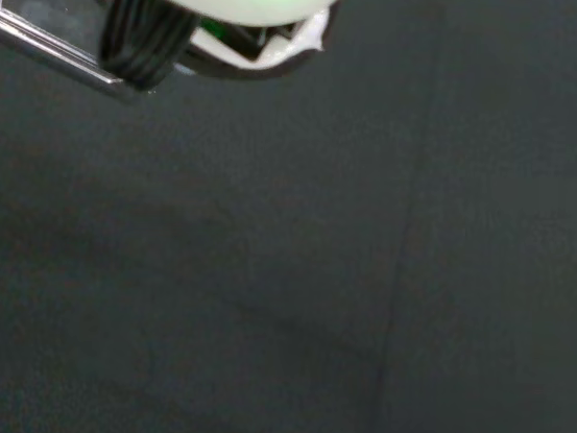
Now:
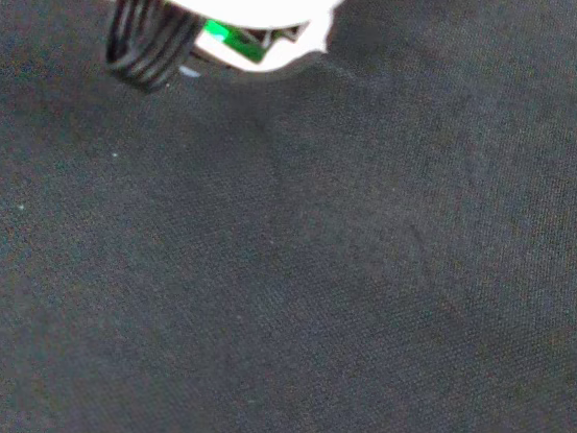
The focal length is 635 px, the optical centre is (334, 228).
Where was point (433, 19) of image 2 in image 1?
[228, 277]
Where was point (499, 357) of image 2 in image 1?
out of view
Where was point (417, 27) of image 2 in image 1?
[220, 281]
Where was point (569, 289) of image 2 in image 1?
[274, 409]
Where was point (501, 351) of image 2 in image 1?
out of view
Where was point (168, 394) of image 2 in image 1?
out of view
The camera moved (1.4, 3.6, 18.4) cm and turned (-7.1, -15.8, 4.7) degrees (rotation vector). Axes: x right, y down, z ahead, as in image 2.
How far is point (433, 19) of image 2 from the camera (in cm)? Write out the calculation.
Match in image 1: (228, 277)
Lens distortion: small
With the camera's turn undone = (228, 277) rotated by (7.1, 15.8, -4.7) degrees = (406, 199)
Disparity in y = 199 − 19 = 180 px
Pixels from centre = 199 − 228 = -29 px
Depth = (focal length × move down − pixels from centre × move ahead) ÷ disparity = (635 × 3.6 − (-29) × 18.4) ÷ 180 = (2286 − (-533.6)) ÷ 180 = 2819.6 ÷ 180 = 15.7 cm
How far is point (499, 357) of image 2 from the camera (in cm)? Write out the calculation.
Match in image 1: out of view, so can't triangulate
Estimated depth ≈ 13.1 cm
